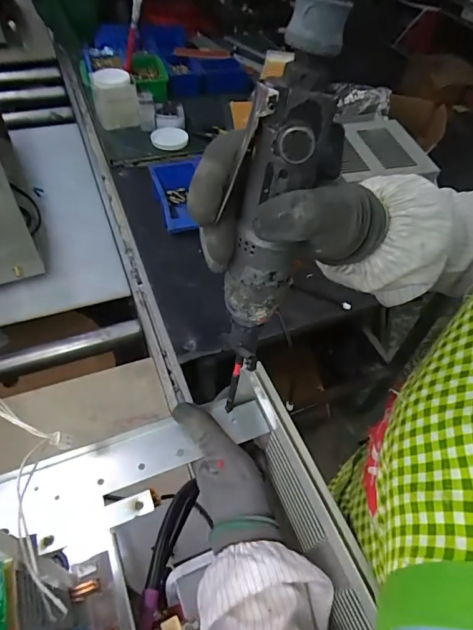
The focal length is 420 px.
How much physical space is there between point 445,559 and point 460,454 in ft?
0.141

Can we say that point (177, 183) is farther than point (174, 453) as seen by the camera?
Yes

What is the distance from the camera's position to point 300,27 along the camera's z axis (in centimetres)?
17.8

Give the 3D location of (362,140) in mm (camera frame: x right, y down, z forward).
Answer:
(338, -468, 1125)

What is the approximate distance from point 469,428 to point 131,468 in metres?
0.274

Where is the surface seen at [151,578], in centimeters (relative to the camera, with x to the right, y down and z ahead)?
(-7.7, 24.0, 38.3)

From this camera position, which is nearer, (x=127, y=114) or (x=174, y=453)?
(x=174, y=453)

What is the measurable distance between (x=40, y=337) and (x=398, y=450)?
0.946 meters

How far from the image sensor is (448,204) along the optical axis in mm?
304

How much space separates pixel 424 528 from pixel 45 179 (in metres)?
1.091

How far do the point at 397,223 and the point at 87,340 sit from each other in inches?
24.99

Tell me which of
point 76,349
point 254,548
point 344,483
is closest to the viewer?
point 254,548

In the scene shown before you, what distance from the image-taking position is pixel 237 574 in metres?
0.289

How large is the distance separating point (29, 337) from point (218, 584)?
33.32 inches

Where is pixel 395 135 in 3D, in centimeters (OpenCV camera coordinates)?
(43.7, -49.1, 115.2)

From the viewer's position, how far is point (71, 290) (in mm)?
840

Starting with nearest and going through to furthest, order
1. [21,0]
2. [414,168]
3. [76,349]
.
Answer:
[76,349] < [414,168] < [21,0]

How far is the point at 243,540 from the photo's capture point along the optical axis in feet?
1.057

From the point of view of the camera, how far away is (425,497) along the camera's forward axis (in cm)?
19.3

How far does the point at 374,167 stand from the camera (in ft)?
3.453

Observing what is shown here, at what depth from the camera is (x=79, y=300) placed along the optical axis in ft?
2.722

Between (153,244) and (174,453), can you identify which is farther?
(153,244)

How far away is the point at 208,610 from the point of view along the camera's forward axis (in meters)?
0.288
